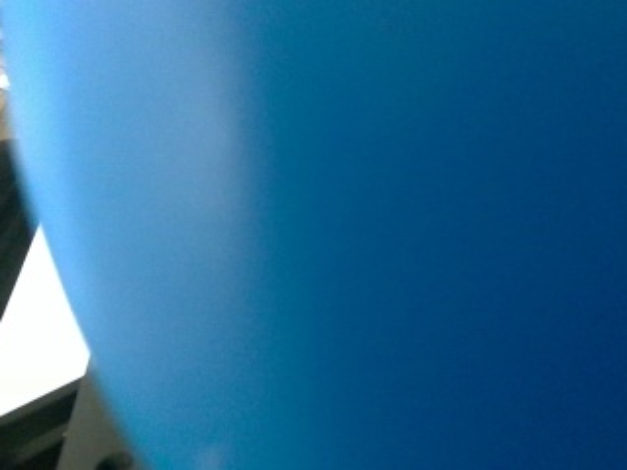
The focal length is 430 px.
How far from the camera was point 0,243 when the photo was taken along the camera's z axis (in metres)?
0.348

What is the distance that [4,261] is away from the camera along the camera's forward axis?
351 mm

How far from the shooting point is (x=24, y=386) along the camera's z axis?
0.167 m

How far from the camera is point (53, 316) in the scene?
0.188 metres

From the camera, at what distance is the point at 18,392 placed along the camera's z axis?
165 mm

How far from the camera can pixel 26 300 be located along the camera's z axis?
19.3cm

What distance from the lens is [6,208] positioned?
0.352 m

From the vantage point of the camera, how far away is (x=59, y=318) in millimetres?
187

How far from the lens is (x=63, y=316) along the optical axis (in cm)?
18.8
